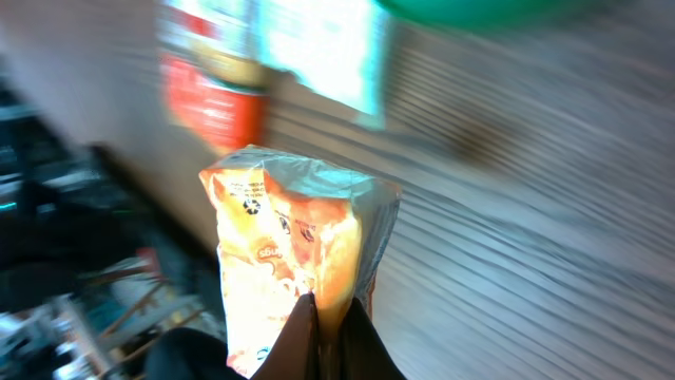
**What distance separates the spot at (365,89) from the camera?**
Its depth is about 0.146 metres.

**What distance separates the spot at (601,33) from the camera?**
Its depth is about 0.110 metres.

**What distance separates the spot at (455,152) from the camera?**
Its depth is about 0.153 metres.

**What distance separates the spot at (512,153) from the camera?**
Its depth is about 0.139 metres.

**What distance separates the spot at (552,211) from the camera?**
Its depth is about 0.136 metres.

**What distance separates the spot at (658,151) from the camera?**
Its depth is about 0.110 metres.

